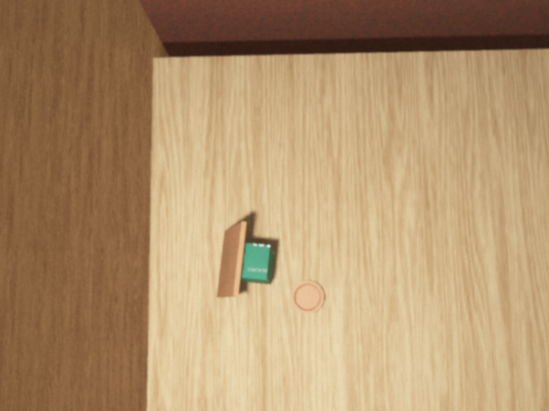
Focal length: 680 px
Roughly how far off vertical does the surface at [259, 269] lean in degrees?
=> 90
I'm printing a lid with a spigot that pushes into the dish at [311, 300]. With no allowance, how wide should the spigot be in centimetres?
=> 5
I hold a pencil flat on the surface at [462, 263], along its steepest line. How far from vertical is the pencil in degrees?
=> 90
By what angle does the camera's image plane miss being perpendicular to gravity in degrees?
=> 11
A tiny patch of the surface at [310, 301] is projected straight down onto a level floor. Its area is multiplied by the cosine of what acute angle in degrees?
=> 0
